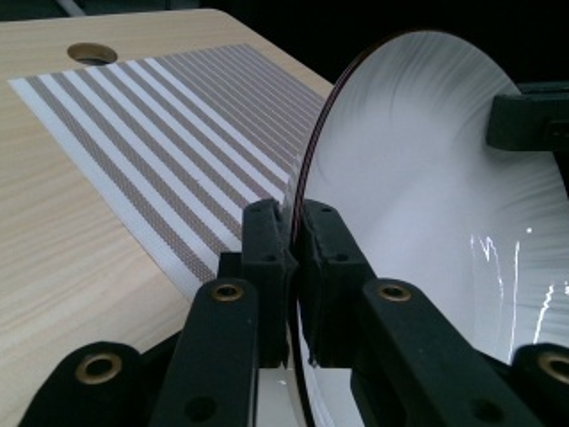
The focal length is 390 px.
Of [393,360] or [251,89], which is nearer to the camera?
[393,360]

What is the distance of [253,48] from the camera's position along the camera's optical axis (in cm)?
50.9

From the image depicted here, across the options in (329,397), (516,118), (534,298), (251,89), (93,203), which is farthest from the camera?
(251,89)

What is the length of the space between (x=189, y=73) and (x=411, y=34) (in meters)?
0.331

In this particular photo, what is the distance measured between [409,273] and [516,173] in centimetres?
7.7

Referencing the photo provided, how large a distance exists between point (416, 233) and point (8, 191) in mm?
251

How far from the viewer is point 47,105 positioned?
1.011ft

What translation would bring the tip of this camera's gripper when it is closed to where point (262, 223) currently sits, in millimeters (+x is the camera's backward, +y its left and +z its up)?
(19, 7, 4)

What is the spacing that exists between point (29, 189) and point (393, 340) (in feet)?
0.883

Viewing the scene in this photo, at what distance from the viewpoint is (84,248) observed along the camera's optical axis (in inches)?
9.11

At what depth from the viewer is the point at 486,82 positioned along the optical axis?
17.0 centimetres

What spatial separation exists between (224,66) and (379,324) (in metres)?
0.439

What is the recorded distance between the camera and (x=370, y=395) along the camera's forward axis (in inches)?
2.75

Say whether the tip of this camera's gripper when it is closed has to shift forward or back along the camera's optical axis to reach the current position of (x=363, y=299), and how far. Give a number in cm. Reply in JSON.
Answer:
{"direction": "back", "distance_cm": 4.2}

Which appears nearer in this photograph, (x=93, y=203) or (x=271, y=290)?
(x=271, y=290)

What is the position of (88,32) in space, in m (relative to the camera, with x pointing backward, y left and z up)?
(-0.413, 0.221, 0.203)

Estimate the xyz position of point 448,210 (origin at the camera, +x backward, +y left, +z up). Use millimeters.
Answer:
(-181, -74, 1)

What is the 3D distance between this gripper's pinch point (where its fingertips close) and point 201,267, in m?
0.151

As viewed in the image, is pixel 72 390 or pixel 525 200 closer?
pixel 72 390

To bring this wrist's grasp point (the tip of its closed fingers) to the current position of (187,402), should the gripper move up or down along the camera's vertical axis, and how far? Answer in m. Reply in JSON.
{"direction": "down", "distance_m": 0.017}

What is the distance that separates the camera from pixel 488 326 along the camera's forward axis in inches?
7.30

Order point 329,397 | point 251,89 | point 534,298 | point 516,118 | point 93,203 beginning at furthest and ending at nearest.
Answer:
point 251,89
point 93,203
point 534,298
point 516,118
point 329,397

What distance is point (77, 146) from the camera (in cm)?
28.7

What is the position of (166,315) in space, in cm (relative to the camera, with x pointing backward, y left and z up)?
(-22.0, 6.9, -6.0)

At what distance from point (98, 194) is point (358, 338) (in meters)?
0.240

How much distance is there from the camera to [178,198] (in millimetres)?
285

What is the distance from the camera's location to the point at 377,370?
6.8 cm
